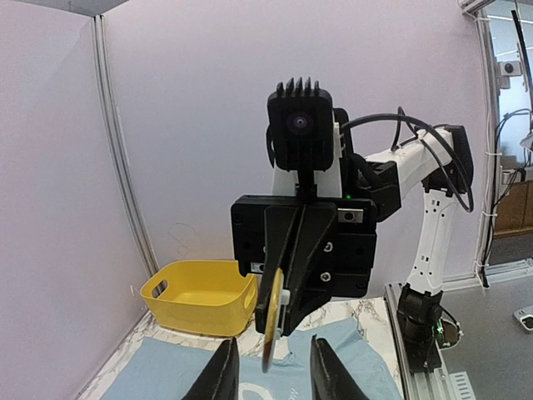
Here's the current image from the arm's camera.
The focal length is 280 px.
Along the tool's pointing axis, how far past the tip is the brooch at (x=271, y=321), in mm? Answer: 17mm
how much left or right till im lined up with the brooch at (x=271, y=321)
In mm, please. Answer: left: 1mm
